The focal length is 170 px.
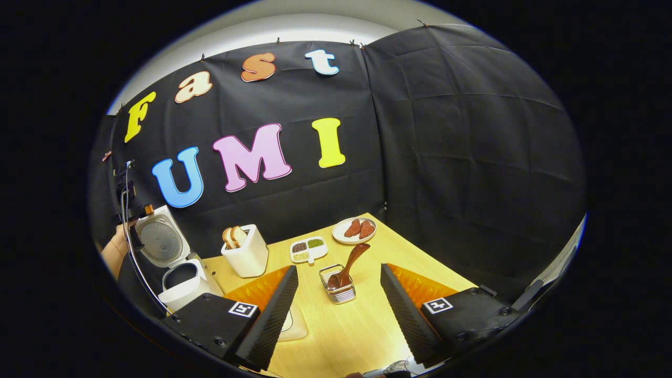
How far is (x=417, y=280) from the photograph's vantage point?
98 mm

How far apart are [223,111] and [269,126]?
27.7cm

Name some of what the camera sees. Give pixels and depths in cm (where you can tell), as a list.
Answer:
- wooden spoon [359, 251]: 36.6 cm
- toaster [245, 256]: 48.5 cm
- chopstick holder [339, 293]: 34.6 cm
- rice cooker [181, 281]

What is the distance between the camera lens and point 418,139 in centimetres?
76.7

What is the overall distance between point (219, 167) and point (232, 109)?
0.337 metres

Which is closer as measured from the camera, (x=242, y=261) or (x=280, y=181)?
(x=242, y=261)

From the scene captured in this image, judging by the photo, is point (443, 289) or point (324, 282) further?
point (324, 282)

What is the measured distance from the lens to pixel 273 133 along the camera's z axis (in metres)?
0.737

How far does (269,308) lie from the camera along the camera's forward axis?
7.0 centimetres

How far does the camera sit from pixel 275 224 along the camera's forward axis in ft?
2.750

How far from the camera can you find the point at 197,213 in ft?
2.132

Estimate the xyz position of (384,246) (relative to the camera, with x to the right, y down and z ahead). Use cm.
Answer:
(17.9, 22.7, 57.8)

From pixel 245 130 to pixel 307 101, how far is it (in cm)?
36.6

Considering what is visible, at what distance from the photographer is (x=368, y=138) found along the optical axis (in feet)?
3.144

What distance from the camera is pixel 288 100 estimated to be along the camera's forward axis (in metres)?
0.723

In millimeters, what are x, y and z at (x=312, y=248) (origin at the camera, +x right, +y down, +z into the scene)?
(-100, 259, 652)

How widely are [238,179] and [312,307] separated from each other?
704mm

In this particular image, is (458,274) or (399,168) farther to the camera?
(399,168)
